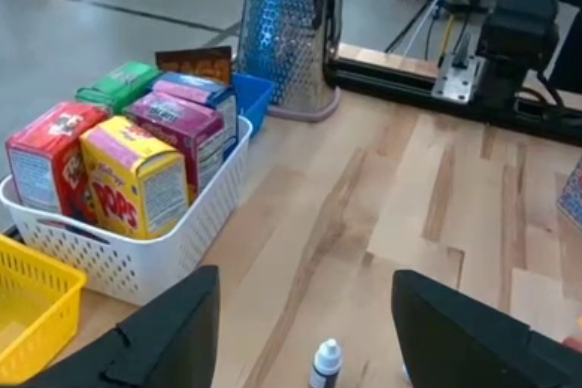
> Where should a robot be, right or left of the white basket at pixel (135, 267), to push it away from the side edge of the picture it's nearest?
left
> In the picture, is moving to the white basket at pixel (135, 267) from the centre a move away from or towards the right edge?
away from
